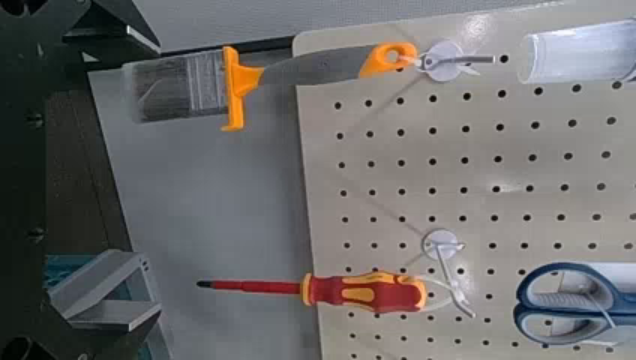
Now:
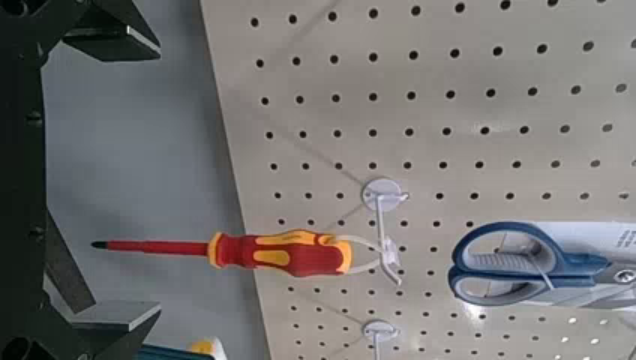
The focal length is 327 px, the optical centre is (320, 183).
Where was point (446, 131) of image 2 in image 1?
[495, 189]
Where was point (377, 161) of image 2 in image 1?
[436, 214]
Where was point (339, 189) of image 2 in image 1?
[402, 240]
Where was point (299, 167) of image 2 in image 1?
[367, 220]
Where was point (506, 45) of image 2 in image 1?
[542, 121]
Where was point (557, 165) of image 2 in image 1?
[598, 218]
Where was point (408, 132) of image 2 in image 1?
[463, 190]
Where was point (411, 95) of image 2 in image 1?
[465, 160]
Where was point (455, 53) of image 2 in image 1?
[500, 127]
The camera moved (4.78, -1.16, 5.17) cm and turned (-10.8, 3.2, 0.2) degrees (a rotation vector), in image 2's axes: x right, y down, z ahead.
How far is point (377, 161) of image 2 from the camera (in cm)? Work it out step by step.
In image 1: (436, 214)
Lens distortion: small
Corrected for the turn = (436, 214) rotated by (10.8, -3.2, -0.2) degrees = (416, 152)
Disparity in x = 416 - 377 = 39 px
Pixels from centre = 416 - 320 = 96 px
Depth = (focal length * move right - pixels from centre * move ahead) / disparity = (327 * 4.78 - 96 * 5.17) / 39 = (1563.06 - 496.32) / 39 = 1066.74 / 39 = 27.4 cm
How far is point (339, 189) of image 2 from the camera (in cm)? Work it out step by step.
In image 1: (402, 240)
Lens distortion: small
Corrected for the turn = (402, 240) rotated by (10.8, -3.2, -0.2) degrees = (382, 177)
Disparity in x = 382 - 339 = 43 px
Pixels from centre = 382 - 320 = 62 px
Depth = (focal length * move right - pixels from centre * move ahead) / disparity = (327 * 4.78 - 62 * 5.17) / 43 = (1563.06 - 320.54) / 43 = 1242.52 / 43 = 28.9 cm
